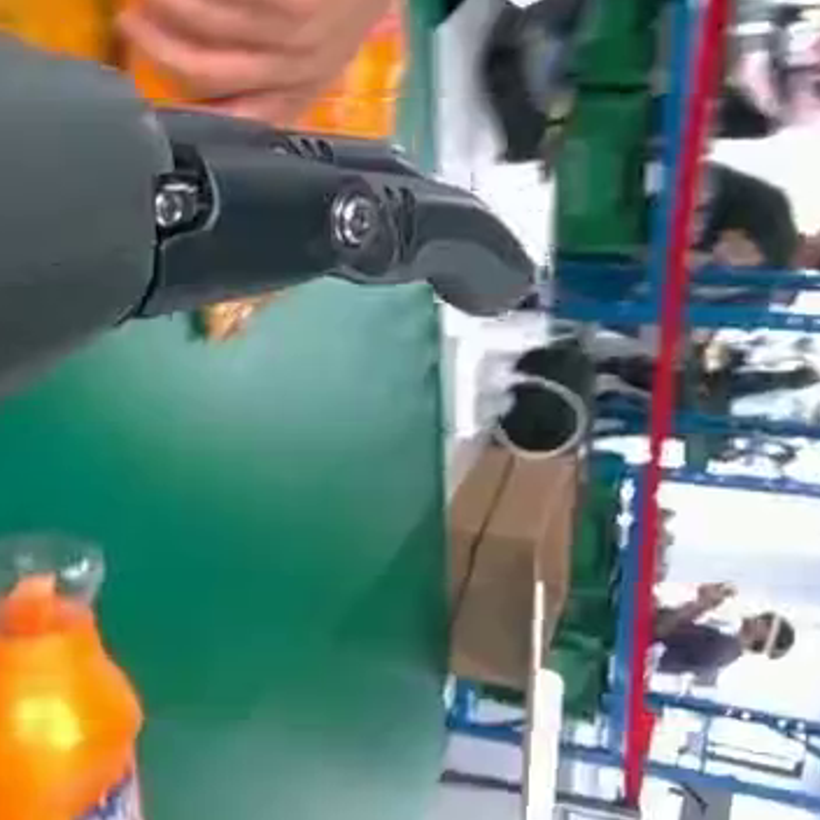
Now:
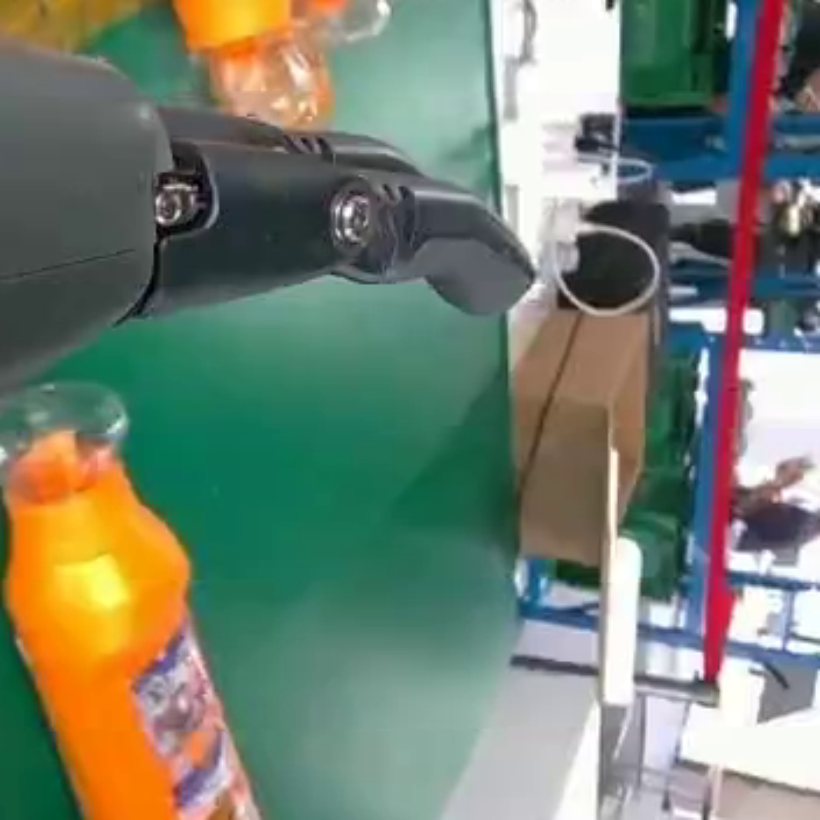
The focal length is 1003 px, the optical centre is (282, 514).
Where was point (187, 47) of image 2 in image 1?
hidden
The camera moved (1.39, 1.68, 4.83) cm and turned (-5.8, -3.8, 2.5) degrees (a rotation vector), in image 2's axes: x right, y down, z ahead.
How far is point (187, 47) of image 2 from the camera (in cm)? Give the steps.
Same point in image 1: hidden, so can't triangulate
Estimated depth ~ 47.2 cm
